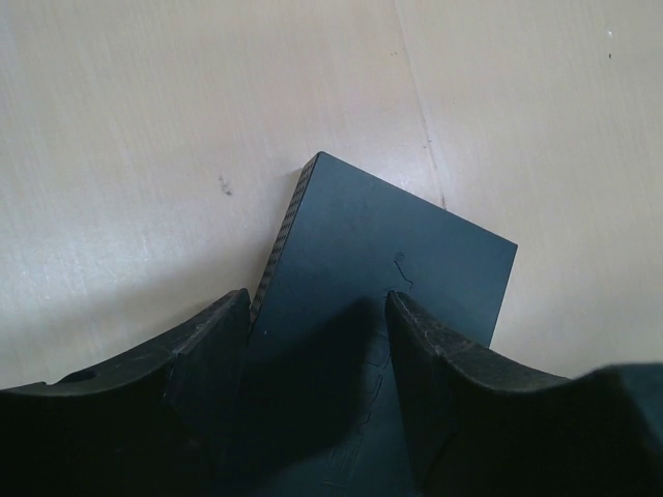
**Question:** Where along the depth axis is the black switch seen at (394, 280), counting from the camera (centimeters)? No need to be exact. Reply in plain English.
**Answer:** The black switch seen at (394, 280) sits 15 centimeters from the camera.

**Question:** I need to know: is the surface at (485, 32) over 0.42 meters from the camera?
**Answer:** no

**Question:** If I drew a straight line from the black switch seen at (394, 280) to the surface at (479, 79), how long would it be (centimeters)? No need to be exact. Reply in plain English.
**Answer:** The Euclidean distance from the black switch seen at (394, 280) to the surface at (479, 79) measures 12 centimeters.

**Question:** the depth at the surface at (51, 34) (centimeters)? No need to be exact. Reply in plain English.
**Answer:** The estimated depth of the surface at (51, 34) from the camera is 15 centimeters.

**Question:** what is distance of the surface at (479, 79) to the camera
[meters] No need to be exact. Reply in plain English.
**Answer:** From where the picture was taken, the surface at (479, 79) is about 0.21 meters away.

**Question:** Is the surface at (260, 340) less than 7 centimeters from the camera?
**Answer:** no

